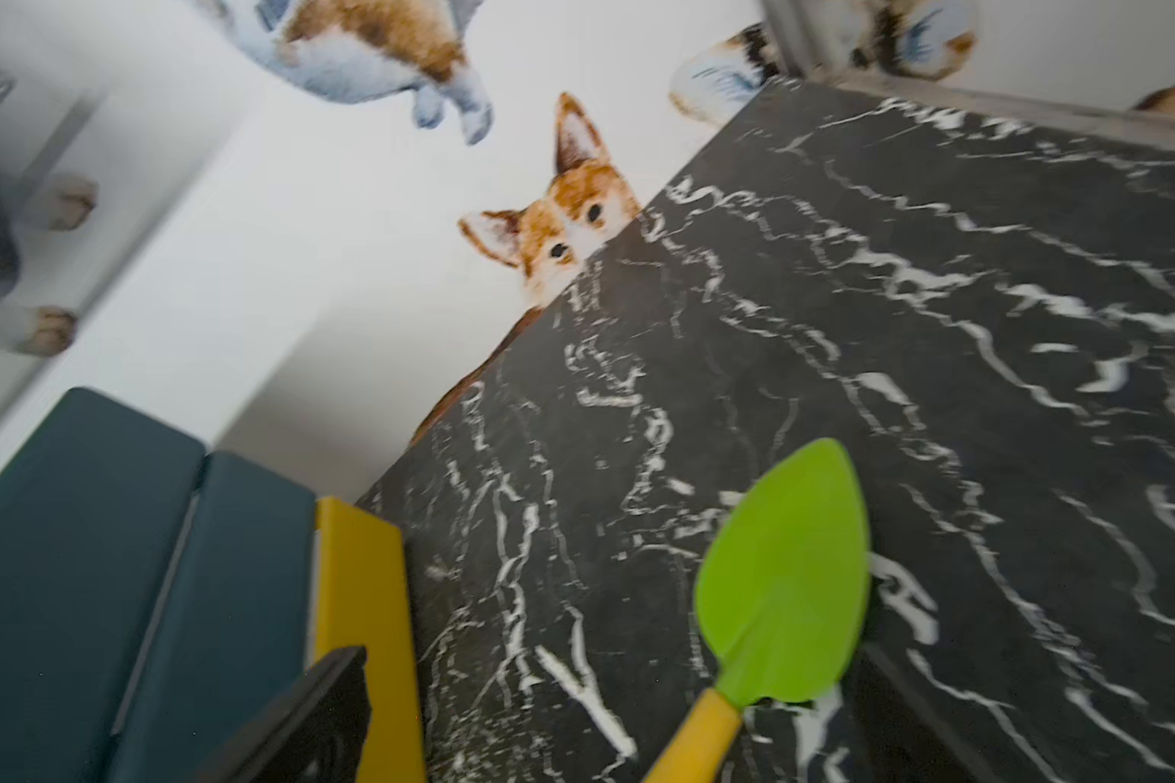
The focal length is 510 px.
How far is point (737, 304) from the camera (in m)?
0.332
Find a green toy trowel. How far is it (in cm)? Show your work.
Pixel: (783, 572)
Edges: (700, 627), (841, 674)
Size in pixels = sqrt((841 - 700)**2 + (674 - 627)**2) = 149 px
Physical size ~ 6.1 cm
Distance from the camera = focal length * physical size / size in pixels = 510 * 6.1 / 149 = 20.9 cm
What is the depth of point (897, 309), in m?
0.261
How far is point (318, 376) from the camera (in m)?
0.475
